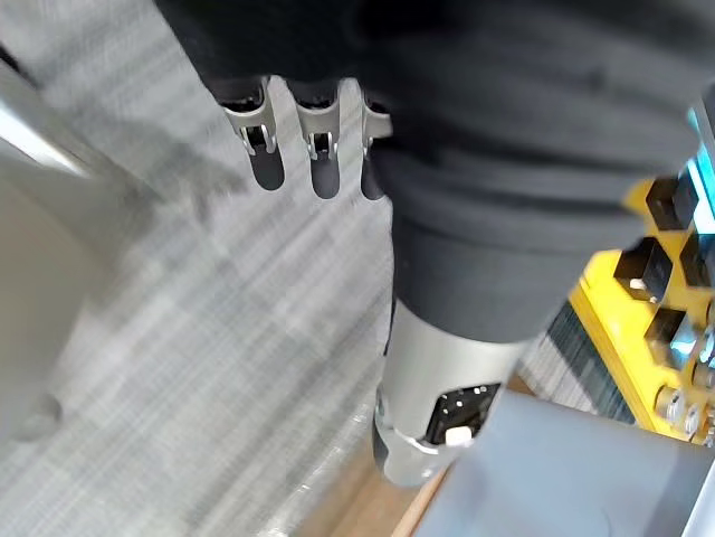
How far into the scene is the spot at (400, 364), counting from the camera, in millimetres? Maybe 92 mm.
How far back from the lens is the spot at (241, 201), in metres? 0.537 m.
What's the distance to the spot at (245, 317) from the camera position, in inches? Close to 21.4 in.
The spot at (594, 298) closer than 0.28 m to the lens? No
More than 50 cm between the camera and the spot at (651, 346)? Yes
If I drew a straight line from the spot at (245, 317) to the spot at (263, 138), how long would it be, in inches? About 17.0 in apart.
